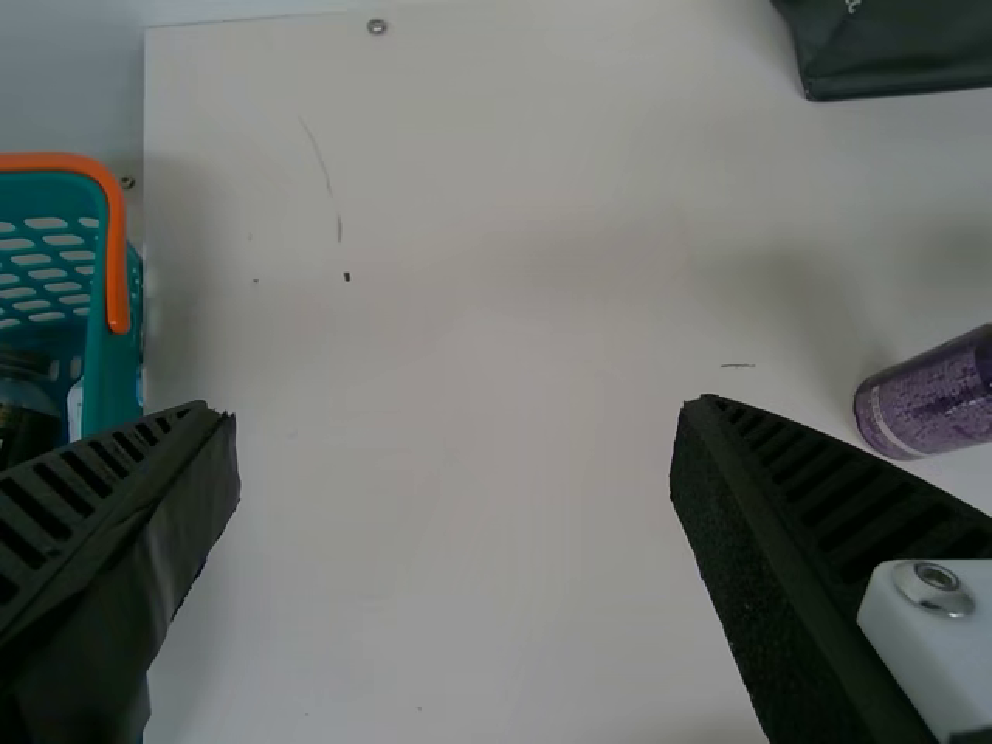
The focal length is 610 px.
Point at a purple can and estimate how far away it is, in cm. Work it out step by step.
Location: (924, 406)
Edge pixels: (919, 355), (942, 452)
Span in pixels = √((942 - 919)² + (452 - 355)²) = 100 px
Physical span ≈ 5.6 cm
Distance = focal length × physical span / span in pixels = 610 × 5.6 / 100 = 34.2 cm
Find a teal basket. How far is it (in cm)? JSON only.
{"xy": [56, 210], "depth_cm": 38.0}
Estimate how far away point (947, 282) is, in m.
0.415
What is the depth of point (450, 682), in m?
0.322
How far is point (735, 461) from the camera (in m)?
0.094
